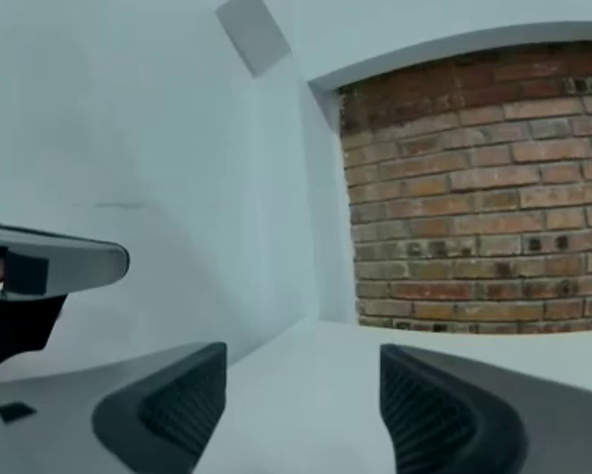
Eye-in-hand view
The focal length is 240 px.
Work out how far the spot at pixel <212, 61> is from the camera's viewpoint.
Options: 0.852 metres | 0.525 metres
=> 0.525 metres
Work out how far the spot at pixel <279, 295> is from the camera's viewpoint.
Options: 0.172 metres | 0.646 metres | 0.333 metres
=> 0.646 metres
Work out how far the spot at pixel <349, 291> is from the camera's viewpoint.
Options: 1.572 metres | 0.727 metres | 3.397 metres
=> 0.727 metres
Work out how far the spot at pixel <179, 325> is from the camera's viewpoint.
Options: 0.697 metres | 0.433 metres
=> 0.433 metres
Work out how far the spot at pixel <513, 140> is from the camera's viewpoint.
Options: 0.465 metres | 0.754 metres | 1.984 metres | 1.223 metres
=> 0.465 metres
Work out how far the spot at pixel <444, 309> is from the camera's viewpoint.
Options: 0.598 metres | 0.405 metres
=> 0.598 metres
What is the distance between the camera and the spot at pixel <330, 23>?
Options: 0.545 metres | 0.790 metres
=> 0.545 metres
